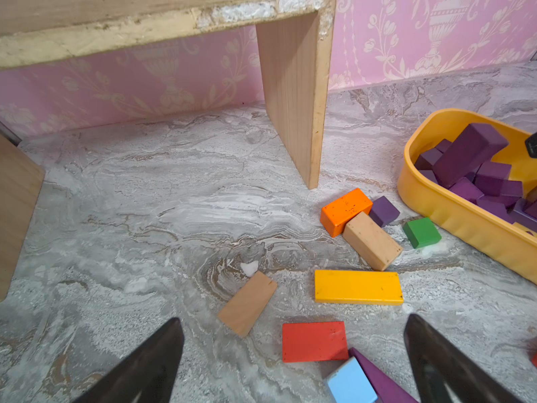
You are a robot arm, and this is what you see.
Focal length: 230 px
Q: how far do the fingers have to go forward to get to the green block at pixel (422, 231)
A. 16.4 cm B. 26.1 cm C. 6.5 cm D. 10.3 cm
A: A
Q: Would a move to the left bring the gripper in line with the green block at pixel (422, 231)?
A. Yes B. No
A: B
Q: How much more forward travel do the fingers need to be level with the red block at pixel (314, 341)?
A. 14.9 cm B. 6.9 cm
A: B
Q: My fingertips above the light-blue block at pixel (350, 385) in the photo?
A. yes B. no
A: A
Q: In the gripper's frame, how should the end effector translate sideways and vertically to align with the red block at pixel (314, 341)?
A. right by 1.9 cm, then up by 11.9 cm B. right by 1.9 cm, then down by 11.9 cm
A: B
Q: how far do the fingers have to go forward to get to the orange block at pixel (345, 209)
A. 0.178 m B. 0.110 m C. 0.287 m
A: A
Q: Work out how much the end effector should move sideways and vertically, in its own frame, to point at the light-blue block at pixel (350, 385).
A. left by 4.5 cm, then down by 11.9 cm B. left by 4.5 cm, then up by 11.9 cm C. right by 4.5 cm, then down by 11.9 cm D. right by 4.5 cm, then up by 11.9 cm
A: C
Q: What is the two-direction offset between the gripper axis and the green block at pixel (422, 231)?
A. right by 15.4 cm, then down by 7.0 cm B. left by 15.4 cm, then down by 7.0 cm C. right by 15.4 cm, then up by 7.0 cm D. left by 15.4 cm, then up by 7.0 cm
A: A
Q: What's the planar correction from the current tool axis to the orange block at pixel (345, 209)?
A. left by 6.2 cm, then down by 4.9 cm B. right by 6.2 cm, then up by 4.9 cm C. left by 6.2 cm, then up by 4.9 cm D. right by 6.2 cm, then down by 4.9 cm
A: D
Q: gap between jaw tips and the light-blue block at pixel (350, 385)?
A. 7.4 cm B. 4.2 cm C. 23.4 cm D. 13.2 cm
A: D
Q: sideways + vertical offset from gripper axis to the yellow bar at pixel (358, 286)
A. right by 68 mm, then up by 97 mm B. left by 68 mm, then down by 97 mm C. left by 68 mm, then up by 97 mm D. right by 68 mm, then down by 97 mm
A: D
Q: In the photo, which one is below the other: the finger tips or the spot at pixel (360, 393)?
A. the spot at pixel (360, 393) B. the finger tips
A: A
